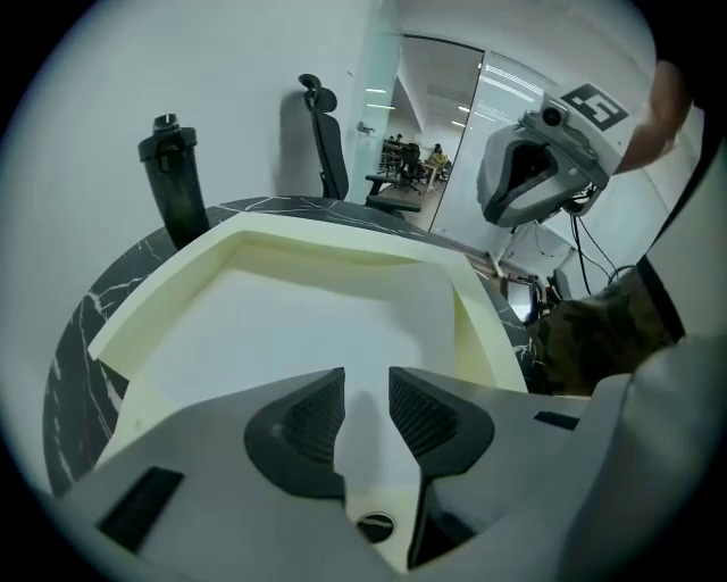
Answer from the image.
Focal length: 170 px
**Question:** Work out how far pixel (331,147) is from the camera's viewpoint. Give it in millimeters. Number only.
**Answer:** 648

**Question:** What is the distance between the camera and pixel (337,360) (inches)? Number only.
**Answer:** 5.8

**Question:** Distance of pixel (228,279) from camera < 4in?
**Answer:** No.

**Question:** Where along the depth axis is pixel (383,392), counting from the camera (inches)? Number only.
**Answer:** 5.2

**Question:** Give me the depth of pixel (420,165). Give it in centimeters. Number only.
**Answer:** 336.1

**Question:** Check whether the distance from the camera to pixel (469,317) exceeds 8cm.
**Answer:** Yes.

